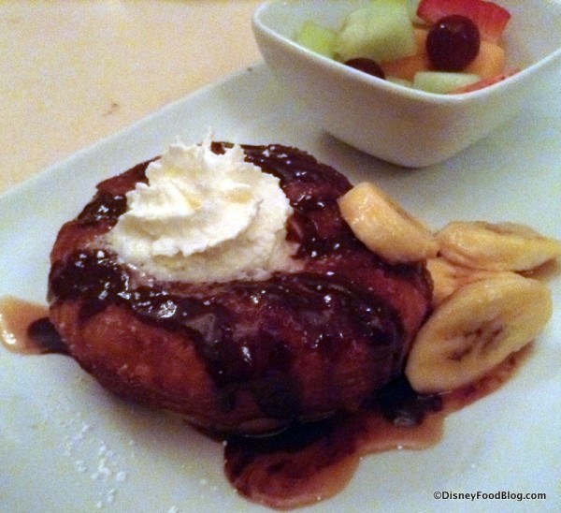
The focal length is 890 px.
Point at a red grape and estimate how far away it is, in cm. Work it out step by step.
Position in the image: (453, 43)
Endpoints: (437, 68), (468, 18)
Size in pixels = √((468 − 437)² + (68 − 18)²) = 59 px
Actual size ≈ 1.9 cm
Depth = focal length × actual size / size in pixels = 890 × 1.9 / 59 = 28.7 cm
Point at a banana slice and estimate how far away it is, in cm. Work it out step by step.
Position in the image: (476, 331)
Endpoints: (409, 378), (543, 285)
Size in pixels = √((543 − 409)² + (378 − 285)²) = 163 px
Actual size ≈ 4.4 cm
Depth = focal length × actual size / size in pixels = 890 × 4.4 / 163 = 24.0 cm
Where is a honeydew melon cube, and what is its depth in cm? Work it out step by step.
Position in the image: (442, 80)
Endpoints: (413, 82), (480, 79)
Size in pixels = √((480 − 413)² + (82 − 79)²) = 67 px
Actual size ≈ 2.1 cm
Depth = focal length × actual size / size in pixels = 890 × 2.1 / 67 = 27.9 cm
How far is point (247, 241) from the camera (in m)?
0.228
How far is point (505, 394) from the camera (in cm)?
23.6
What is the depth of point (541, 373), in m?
0.237
